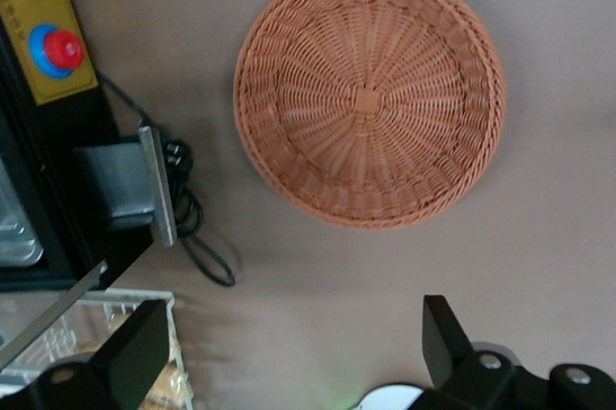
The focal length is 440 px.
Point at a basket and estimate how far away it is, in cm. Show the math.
Location: (369, 80)
Edge pixels: (234, 95), (503, 95)
Size in the image = 503 − 234 = 269 px
True size ≈ 28.9 cm
Depth = focal length × true size / size in the image = 440 × 28.9 / 269 = 47.3 cm
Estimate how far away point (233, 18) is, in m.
0.510
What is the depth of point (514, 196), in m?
0.548
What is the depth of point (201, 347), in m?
0.716
